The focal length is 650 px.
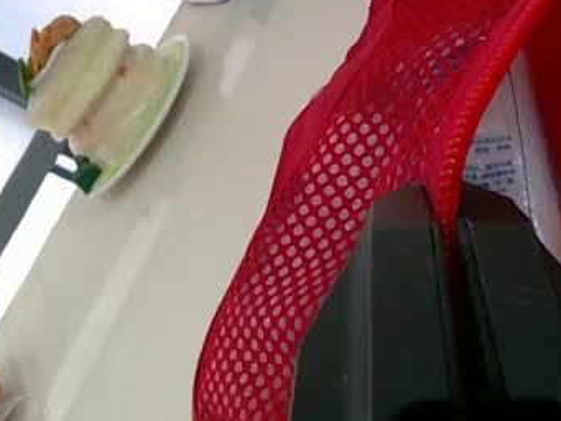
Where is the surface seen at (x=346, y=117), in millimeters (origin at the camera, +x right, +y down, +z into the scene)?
(14, -19, 134)

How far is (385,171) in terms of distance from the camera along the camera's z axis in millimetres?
122

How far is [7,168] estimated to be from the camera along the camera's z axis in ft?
2.183

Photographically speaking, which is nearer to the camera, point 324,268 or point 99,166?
point 324,268

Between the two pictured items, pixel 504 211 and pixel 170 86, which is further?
pixel 170 86

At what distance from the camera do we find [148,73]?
0.398 meters

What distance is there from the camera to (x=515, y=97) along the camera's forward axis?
0.118 metres

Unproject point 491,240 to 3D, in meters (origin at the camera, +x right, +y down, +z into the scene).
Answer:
(0.024, 0.004, 0.073)

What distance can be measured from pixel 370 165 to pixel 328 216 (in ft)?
0.044

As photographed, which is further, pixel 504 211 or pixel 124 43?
pixel 124 43

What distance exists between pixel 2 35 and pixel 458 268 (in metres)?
0.690

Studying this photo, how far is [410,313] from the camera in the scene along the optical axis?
0.064 m

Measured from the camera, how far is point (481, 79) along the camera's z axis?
0.310 ft

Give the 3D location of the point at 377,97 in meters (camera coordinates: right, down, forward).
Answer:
(0.020, -0.023, 0.129)

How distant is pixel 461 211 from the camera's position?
0.081 meters

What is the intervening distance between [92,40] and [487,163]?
33.1 centimetres

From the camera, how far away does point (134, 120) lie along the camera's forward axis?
0.397m

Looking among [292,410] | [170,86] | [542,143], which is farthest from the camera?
[170,86]

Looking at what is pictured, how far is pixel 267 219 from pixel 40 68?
0.300 metres

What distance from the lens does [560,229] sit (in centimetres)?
11.2

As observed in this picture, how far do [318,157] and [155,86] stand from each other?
28.2 cm

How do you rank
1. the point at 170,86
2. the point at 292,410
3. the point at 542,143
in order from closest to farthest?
the point at 292,410 < the point at 542,143 < the point at 170,86

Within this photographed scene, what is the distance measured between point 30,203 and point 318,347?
2.106 ft
